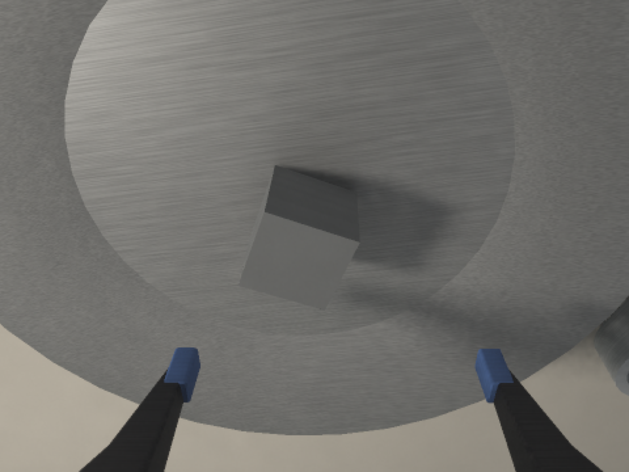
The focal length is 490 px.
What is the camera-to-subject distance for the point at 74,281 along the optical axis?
195 mm

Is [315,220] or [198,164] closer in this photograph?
[315,220]

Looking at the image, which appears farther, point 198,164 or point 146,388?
point 146,388

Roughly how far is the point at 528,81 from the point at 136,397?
205 mm

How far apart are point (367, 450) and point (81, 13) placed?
0.799ft

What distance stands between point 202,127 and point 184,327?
0.092 metres

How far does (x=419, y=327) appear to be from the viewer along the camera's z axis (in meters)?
0.208

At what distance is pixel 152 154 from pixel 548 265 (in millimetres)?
148

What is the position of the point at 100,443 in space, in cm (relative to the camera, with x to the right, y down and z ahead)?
(-11.9, 11.5, 27.7)

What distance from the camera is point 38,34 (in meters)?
0.145

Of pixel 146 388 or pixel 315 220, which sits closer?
pixel 315 220

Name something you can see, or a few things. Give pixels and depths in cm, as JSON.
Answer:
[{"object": "plate", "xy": [399, 105], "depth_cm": 15.6}]

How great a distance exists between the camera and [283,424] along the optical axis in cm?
23.5

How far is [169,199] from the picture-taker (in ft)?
0.588

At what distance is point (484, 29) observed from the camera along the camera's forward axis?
142 mm

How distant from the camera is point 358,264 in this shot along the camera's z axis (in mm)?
193

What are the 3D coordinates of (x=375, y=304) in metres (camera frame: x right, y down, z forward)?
(0.025, 0.029, 0.205)

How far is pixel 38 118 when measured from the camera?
161mm
